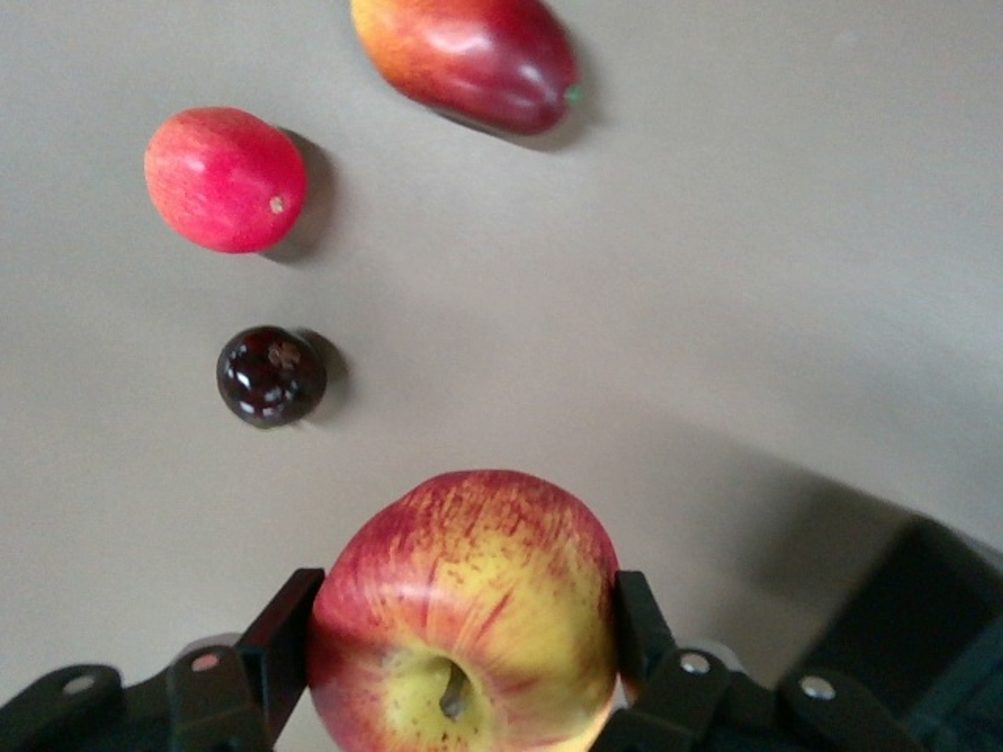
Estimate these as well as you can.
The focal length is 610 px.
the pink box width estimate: Can't see any pink box.
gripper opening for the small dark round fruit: 57mm.
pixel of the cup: Not visible.
